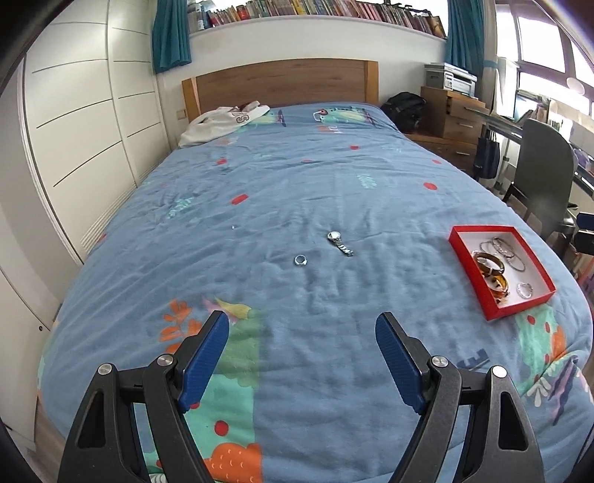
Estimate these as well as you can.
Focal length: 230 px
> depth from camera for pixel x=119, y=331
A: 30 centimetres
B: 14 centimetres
A: 30 centimetres
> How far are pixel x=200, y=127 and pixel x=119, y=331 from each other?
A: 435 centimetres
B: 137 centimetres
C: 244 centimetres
B: 137 centimetres
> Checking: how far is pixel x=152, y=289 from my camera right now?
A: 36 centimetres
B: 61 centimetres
A: 36 centimetres
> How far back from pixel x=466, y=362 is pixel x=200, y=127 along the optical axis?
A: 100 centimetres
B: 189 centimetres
A: 100 centimetres
